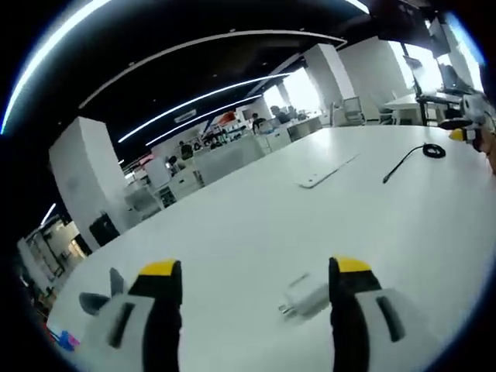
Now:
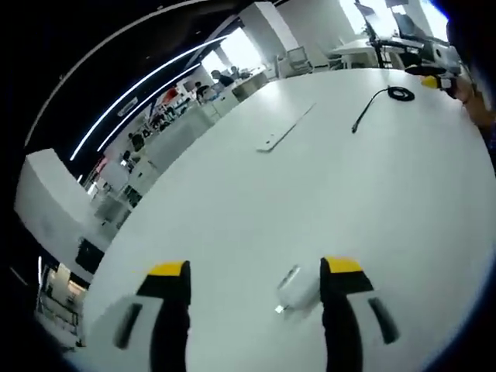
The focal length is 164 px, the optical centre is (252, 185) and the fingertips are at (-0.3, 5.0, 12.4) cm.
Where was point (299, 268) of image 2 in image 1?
[309, 276]
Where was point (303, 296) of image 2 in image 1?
[310, 297]
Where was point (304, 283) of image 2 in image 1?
[313, 287]
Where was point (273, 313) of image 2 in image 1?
[277, 315]
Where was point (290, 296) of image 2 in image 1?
[297, 297]
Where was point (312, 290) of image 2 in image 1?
[321, 293]
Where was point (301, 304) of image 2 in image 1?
[305, 305]
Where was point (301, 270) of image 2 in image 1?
[311, 277]
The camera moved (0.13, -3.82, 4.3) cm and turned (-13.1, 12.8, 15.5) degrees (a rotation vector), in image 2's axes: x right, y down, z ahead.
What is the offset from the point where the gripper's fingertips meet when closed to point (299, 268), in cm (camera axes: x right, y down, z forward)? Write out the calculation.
In image 1: (309, 276)
Lens distortion: significant, but it mostly cancels in the depth
With the camera's turn undone = (309, 276) rotated by (13.1, -12.8, -15.5) degrees = (282, 217)
Parallax in y = 217 - 268 = -51 px
Pixels from centre = 217 - 185 = 32 px
Depth = (focal length · move down - pixels from centre · move ahead) / parallax = (164 · (-3.82) - 32 · 4.3) / (-51) = (-626.48 - 137.6) / (-51) = -764.08 / (-51) = 15.0 cm
Right of the camera ≈ 4.9 cm
Down from the camera ≈ 8.7 cm
Offset = (right, down, depth) - fingertips = (4.9, 8.7, 15.0) - (-0.3, 5.0, 12.4) = (5.2, 3.7, 2.6) cm
If I closed now, would that point be between the fingertips? no
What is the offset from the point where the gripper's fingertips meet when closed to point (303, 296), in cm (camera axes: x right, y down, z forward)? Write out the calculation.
In image 1: (310, 297)
Lens distortion: too large to triangulate
Depth by eye ≈ 13.0 cm
Right of the camera ≈ 5.1 cm
Down from the camera ≈ 11.1 cm
Offset = (right, down, depth) - fingertips = (5.1, 11.1, 13.0) - (-0.3, 5.0, 12.4) = (5.4, 6.1, 0.6) cm
If I closed now, would that point be between the fingertips? no
